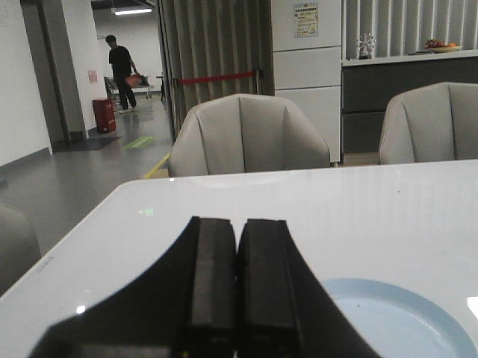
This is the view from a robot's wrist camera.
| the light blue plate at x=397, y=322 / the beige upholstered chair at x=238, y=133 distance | 88.6 cm |
